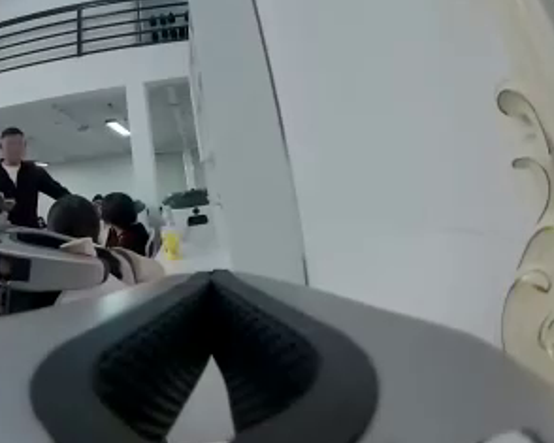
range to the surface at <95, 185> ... 518.9 cm.
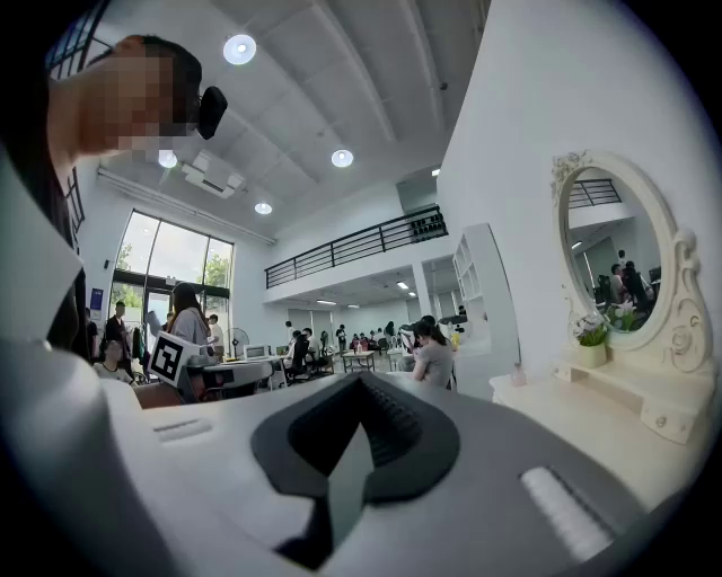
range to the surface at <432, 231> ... 401.4 cm.
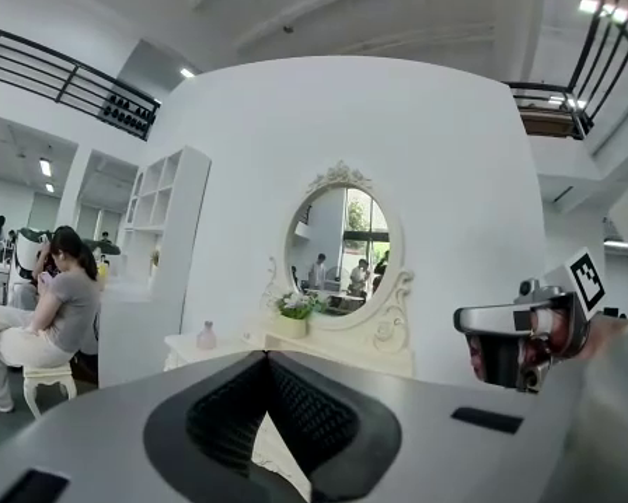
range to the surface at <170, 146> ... 199.7 cm.
